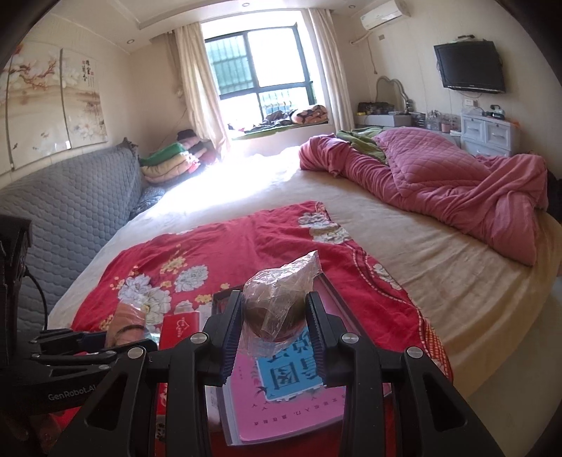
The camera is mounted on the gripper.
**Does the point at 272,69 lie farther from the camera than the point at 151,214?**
Yes.

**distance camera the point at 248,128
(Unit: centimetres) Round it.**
Approx. 297 cm.

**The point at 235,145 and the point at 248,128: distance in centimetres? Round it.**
Approx. 50 cm.

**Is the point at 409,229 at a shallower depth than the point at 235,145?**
Yes.

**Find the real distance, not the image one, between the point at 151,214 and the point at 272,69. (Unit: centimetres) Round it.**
Approx. 330 cm.

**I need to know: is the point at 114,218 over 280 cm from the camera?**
No.

